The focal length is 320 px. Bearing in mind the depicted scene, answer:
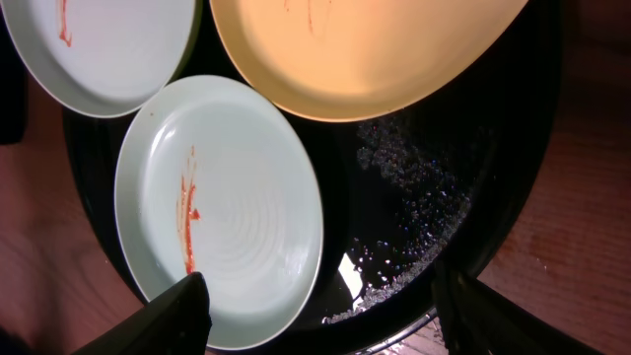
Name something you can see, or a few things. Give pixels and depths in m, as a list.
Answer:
- wet tray floor (433,169): 0.170 m

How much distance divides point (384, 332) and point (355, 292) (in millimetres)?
28

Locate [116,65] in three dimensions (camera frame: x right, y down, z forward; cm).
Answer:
(-15.6, -8.8, 25.3)

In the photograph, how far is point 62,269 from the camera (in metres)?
0.350

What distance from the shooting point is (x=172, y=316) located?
73mm

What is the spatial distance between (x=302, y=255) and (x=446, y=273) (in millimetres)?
125

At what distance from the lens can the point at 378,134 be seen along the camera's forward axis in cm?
18.1

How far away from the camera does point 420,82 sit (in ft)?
0.500

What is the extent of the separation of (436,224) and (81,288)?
365mm

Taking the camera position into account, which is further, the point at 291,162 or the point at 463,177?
the point at 291,162

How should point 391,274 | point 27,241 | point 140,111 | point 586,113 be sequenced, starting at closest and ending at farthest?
point 586,113 → point 391,274 → point 140,111 → point 27,241

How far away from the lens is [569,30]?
0.142m

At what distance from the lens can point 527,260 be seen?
15.6cm

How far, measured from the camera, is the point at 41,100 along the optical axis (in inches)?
13.43

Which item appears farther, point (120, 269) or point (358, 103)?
point (120, 269)

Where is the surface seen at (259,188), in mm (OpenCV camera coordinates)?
(-35, 9, 215)

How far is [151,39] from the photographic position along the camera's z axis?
0.778ft

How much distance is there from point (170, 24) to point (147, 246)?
0.173 m
